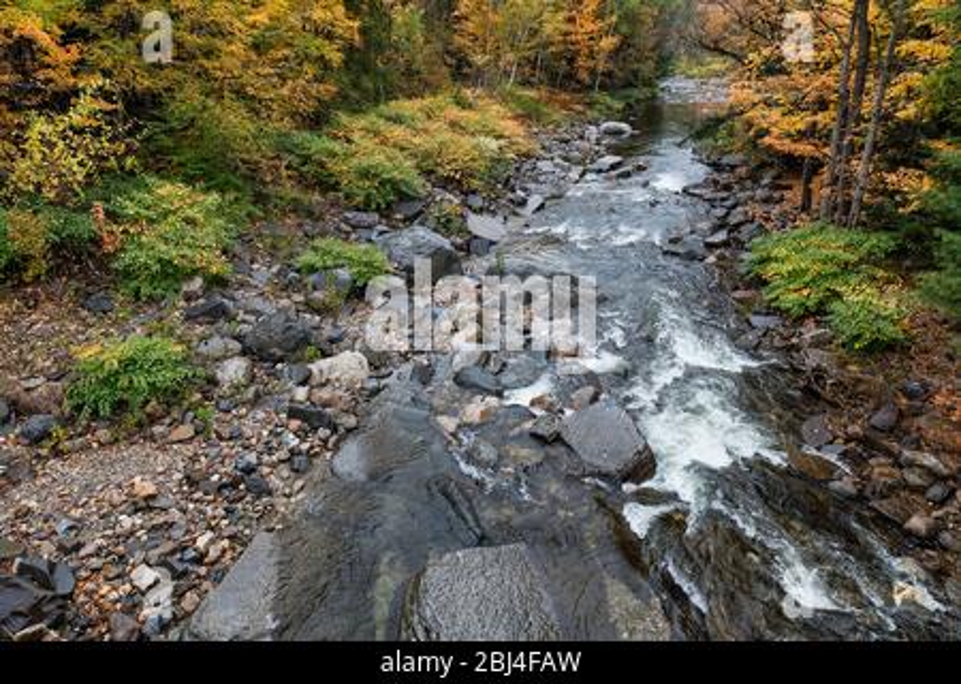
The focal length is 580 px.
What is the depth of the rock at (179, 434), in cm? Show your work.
Endpoints: (167, 435), (195, 431)
Real size ~ 33.0 cm
Apparent size = sqrt((195 - 167)**2 + (435 - 431)**2) = 28 px
Depth = focal length * real size / apparent size = 580 * 33.0 / 28 = 683.6 cm
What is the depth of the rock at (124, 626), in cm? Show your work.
Endpoints: (109, 626), (140, 626)
Real size ~ 25.8 cm
Apparent size = 140 - 109 = 31 px
Depth = focal length * real size / apparent size = 580 * 25.8 / 31 = 482.7 cm
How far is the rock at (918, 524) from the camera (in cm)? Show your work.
Endpoints: (903, 526), (937, 526)
Real size ~ 37.9 cm
Apparent size = 937 - 903 = 34 px
Depth = focal length * real size / apparent size = 580 * 37.9 / 34 = 646.5 cm
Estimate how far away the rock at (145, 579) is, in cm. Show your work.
Endpoints: (135, 586), (154, 567)
Real size ~ 24.1 cm
Apparent size = sqrt((154 - 135)**2 + (586 - 567)**2) = 27 px
Depth = focal length * real size / apparent size = 580 * 24.1 / 27 = 517.7 cm
